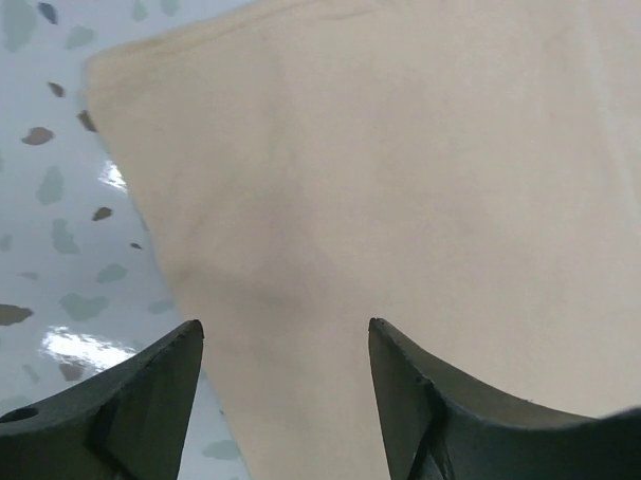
(1) Distance from the jaw tips to the cloth near (421,164) along the approach axis?
Solution: 0.125 m
(2) How far must I translate sideways so my jaws align with the cloth near (421,164)?
Solution: right by 0.076 m
